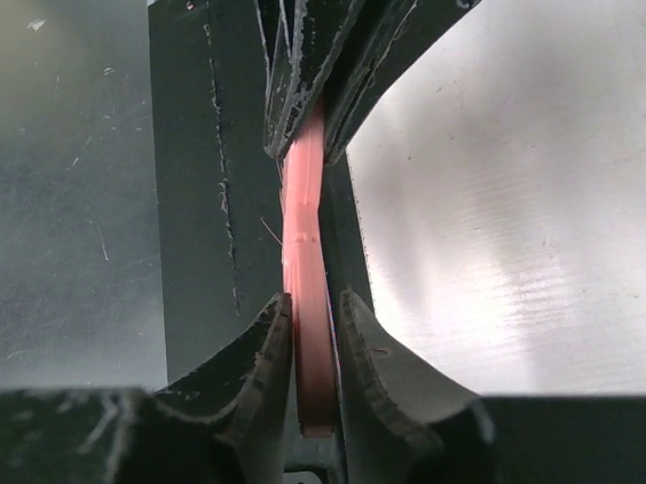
[request] From the viewpoint of this shot, is the surface at (163, 2) under 100cm away?
[reply] Yep.
[request] How far into the scene is the surface at (126, 354), counting from the camera? Give it in centimetres.
[reply] 38.7cm.
[request] Depth estimate for the surface at (628, 70), please. Give it in centimetres.
[reply] 27.8cm.
[request] Which is farther from the spot the photo was taken from, the surface at (49, 192) or the surface at (457, 263)?
[reply] The surface at (49, 192).
[request] Identify the one closer to the camera: the surface at (245, 206) or the surface at (9, 323).
[reply] The surface at (245, 206).
[request] For the log: distance between the surface at (163, 2) and the surface at (49, 192)? Give it in centimetres.
[reply] 20.6cm.
